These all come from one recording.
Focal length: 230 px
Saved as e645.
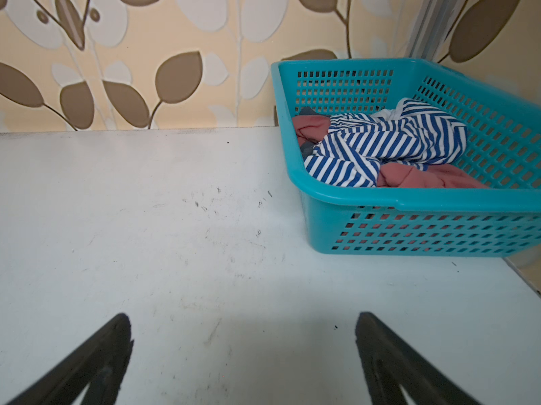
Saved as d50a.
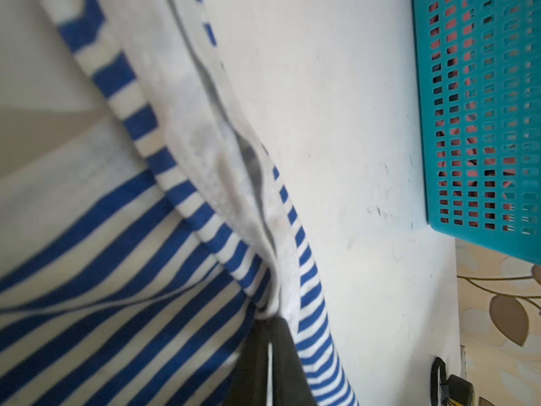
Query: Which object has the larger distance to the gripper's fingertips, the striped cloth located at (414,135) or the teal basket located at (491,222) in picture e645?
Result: The striped cloth.
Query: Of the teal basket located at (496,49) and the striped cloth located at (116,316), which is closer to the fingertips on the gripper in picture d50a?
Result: The striped cloth.
